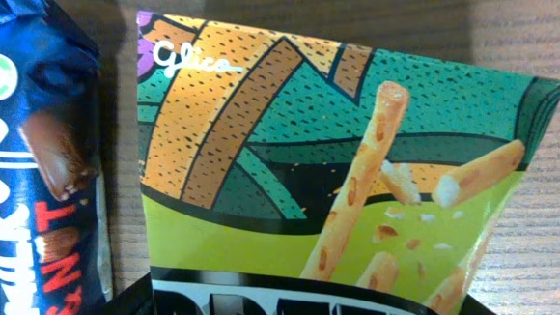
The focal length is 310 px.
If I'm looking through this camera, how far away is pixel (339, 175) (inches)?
2.2 in from the camera.

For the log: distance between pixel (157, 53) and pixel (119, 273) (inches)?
They're about 3.5 in apart.

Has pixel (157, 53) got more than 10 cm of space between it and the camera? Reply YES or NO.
NO

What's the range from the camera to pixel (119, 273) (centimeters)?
Close to 11.2 cm.

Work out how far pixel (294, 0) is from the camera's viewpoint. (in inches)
3.3 in from the camera.

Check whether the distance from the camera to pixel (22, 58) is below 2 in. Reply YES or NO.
NO

